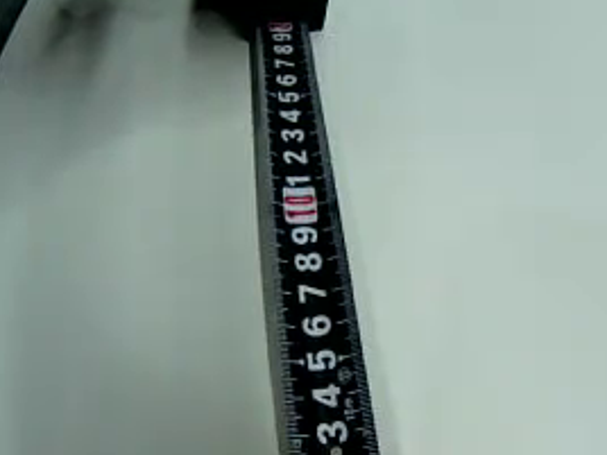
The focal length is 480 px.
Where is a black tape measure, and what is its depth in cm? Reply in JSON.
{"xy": [325, 401], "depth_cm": 12.4}
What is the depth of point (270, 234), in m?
0.148
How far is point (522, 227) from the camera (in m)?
0.156
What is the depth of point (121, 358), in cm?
14.5
